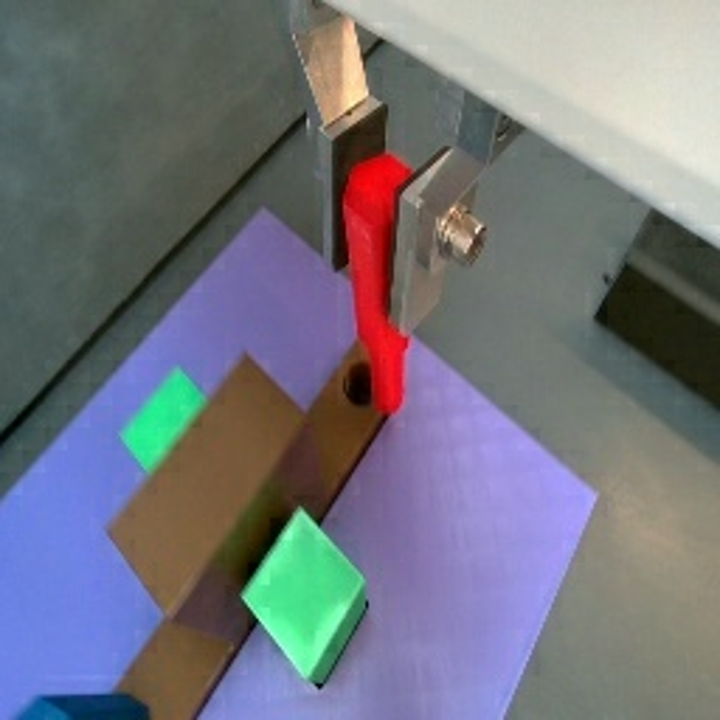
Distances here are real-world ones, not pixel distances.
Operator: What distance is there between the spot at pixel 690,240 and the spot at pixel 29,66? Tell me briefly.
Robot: approx 453 mm
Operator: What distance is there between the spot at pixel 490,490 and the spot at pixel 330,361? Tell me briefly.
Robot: approx 97 mm
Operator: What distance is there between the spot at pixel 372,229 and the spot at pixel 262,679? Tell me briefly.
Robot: approx 150 mm
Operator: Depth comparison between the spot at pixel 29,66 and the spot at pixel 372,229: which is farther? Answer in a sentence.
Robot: I think the spot at pixel 29,66.
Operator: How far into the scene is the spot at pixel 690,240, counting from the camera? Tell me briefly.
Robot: About 306 mm.
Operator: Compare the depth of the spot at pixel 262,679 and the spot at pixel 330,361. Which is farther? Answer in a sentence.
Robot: My answer is the spot at pixel 330,361.
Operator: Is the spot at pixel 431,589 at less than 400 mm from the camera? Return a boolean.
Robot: true
